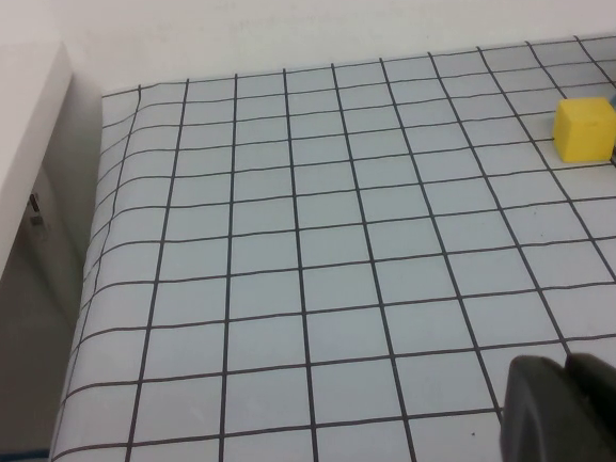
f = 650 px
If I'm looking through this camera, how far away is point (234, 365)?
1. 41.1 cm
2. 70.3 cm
1. 41.1 cm
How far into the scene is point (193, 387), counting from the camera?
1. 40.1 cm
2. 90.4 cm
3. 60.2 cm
1. 40.1 cm
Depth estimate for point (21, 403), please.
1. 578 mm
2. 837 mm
2. 837 mm
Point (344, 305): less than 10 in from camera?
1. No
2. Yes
1. No
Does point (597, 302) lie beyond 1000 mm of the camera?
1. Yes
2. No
2. No
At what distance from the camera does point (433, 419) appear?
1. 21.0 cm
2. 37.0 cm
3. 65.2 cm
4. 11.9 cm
2. 37.0 cm
